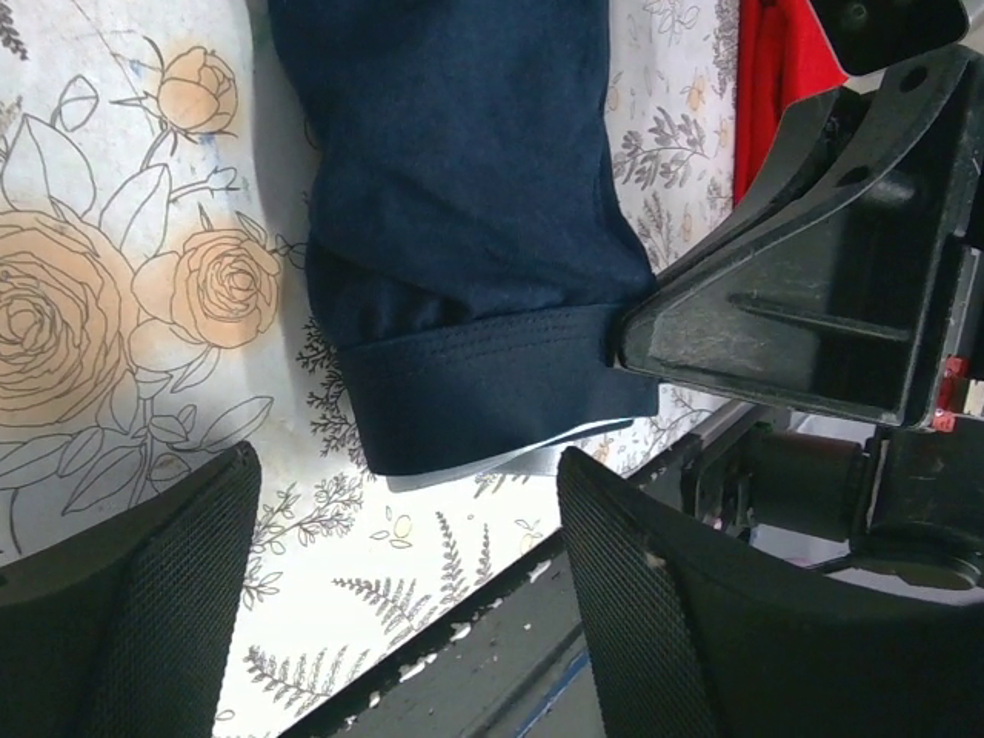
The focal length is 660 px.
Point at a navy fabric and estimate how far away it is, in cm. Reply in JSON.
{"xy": [477, 260], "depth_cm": 14.4}
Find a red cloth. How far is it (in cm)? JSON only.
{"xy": [789, 69], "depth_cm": 35.4}
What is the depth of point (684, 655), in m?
0.079
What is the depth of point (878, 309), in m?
0.177
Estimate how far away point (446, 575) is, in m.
0.216
